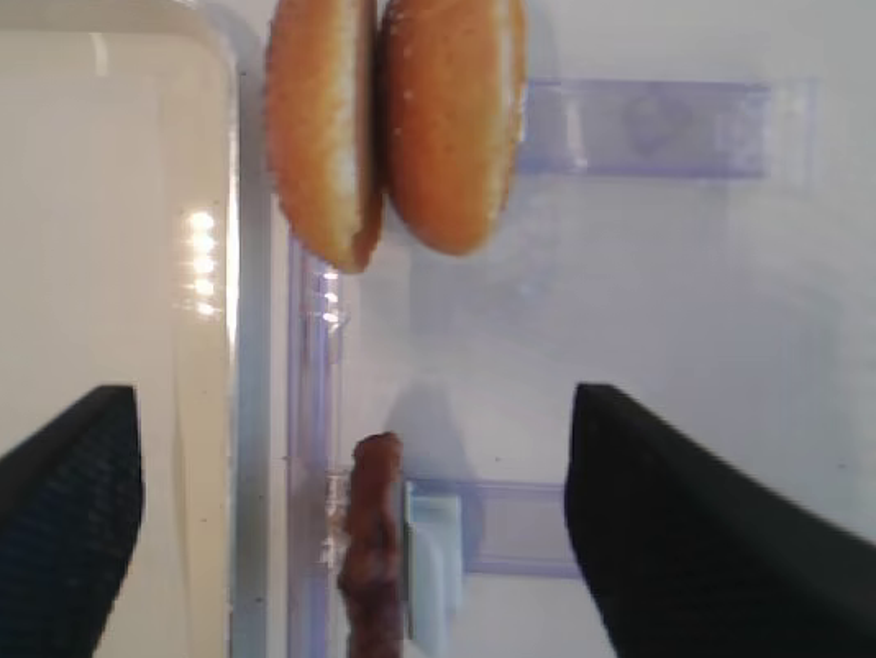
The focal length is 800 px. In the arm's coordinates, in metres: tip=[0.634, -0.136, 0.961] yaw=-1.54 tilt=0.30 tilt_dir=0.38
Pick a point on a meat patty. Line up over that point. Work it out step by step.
Meat patty: at (371, 563)
Where the gripper would land: (398, 294)
Offset right in the image ~ -0.003 m
Offset up in the image ~ -0.060 m
Image right, in the arm's axes = (cos(yaw), sin(yaw)) = (cos(-1.54), sin(-1.54)) = (0.031, -1.000)
Image up, in the arm's axes = (-sin(yaw), cos(yaw)) = (1.000, 0.031)
Move = offset right * image right + offset up * image up = -0.003 * (0.031, -1.000) + (-0.060) * (1.000, 0.031) = (-0.060, 0.001) m
Goal = tip + move = (0.634, -0.136) + (-0.060, 0.001) = (0.574, -0.135) m
Distance to move = sqrt((-0.060)**2 + 0.001**2) = 0.060 m
Lined up before moving (within 0.02 m)? 0.060 >= 0.02, so no
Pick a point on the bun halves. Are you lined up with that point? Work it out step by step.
Bun halves: at (392, 89)
Where the gripper would land: (398, 294)
Offset right in the image ~ 0.000 m
Offset up in the image ~ 0.065 m
Image right, in the arm's axes = (cos(yaw), sin(yaw)) = (cos(-1.54), sin(-1.54)) = (0.031, -1.000)
Image up, in the arm's axes = (-sin(yaw), cos(yaw)) = (1.000, 0.031)
Move = offset right * image right + offset up * image up = 0.000 * (0.031, -1.000) + 0.065 * (1.000, 0.031) = (0.065, 0.002) m
Goal = tip + move = (0.634, -0.136) + (0.065, 0.002) = (0.699, -0.134) m
Distance to move = sqrt(0.065**2 + 0.002**2) = 0.065 m
Lined up (within 0.02 m)? 0.065 >= 0.02, so no
